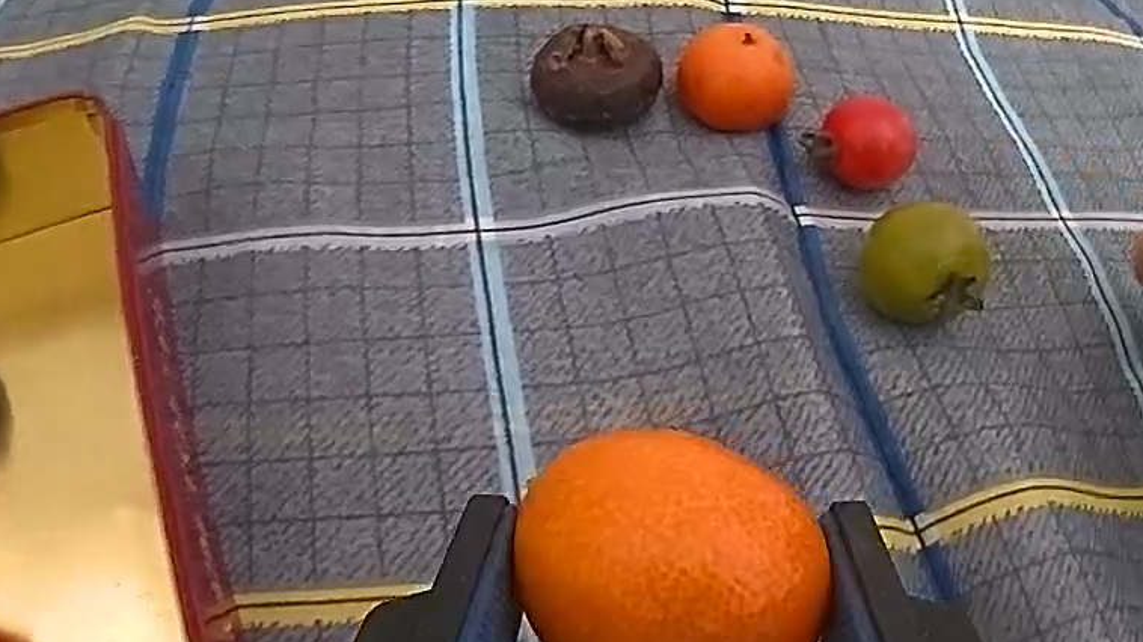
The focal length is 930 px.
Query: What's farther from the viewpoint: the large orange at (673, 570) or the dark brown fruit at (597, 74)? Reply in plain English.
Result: The dark brown fruit is further away.
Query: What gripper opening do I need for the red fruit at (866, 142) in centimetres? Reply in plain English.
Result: Maybe 3.1cm.
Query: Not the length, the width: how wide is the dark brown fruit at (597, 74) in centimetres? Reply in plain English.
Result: About 4.3cm across.
